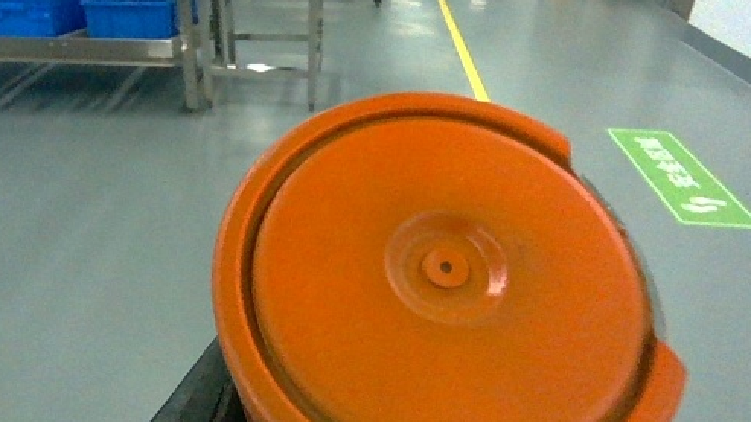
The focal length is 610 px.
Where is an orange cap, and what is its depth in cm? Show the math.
Location: (433, 311)
Opposite edges: (243, 398), (623, 237)
Size in pixels = √((623 − 243)² + (398 − 237)²) = 413 px
True size ≈ 4.5 cm
Distance = focal length × true size / size in pixels = 610 × 4.5 / 413 = 6.6 cm
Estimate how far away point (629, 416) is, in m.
0.063
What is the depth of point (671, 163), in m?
2.209
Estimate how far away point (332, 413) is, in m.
0.062
